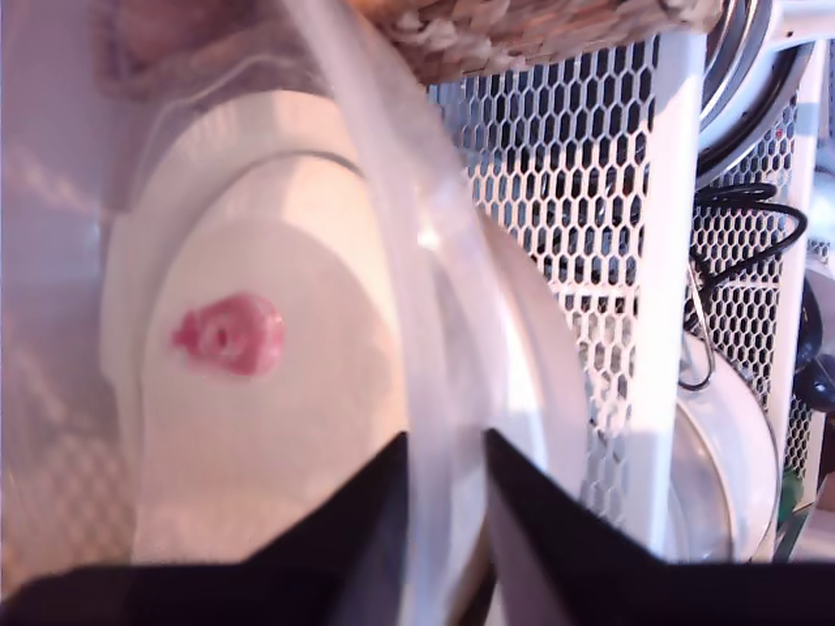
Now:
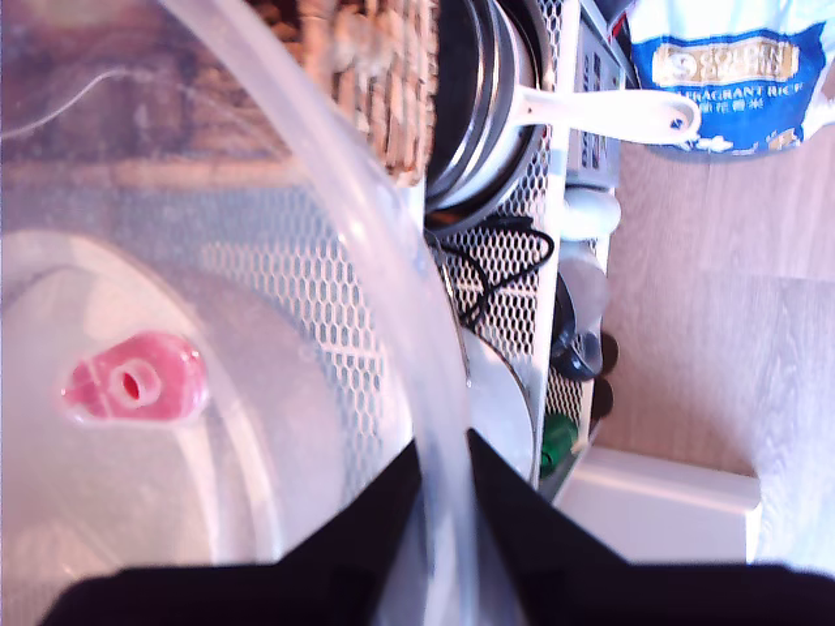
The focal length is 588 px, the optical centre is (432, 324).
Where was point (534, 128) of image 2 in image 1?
[795, 56]
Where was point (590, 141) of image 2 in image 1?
[833, 112]
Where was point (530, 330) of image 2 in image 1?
[768, 332]
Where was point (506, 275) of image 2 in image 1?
[734, 263]
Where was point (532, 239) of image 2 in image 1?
[772, 216]
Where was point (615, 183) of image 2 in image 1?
out of view
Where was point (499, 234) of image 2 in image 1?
[724, 214]
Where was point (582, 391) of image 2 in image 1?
[809, 434]
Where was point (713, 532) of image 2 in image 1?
out of view
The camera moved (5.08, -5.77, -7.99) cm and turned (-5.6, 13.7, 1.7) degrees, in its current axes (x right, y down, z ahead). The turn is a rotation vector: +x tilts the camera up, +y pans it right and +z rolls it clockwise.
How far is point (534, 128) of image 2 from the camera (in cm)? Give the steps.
Match in image 1: (795, 56)
Lens distortion: small
Without the rotation = (795, 56) rotated by (5.6, -13.7, -1.7) degrees = (627, 9)
Shift in y = 9 - 128 = -119 px
Pixels from centre = 9 - 324 = -315 px
Depth = (focal length · move down - pixels from centre · move ahead) / shift = (588 · (-5.77) - (-315) · (-7.99)) / (-119) = (-3392.76 - 2516.85) / (-119) = -5909.61 / (-119) = 49.7 cm
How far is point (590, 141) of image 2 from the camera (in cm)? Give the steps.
Match in image 1: (833, 112)
Lens distortion: small
Without the rotation = (833, 112) rotated by (5.6, -13.7, -1.7) degrees = (657, 65)
Shift in y = 65 - 141 = -76 px
Pixels from centre = 65 - 324 = -259 px
Depth = (focal length · move down - pixels from centre · move ahead) / shift = (588 · (-5.77) - (-259) · (-7.99)) / (-76) = (-3392.76 - 2069.41) / (-76) = -5462.17 / (-76) = 71.9 cm
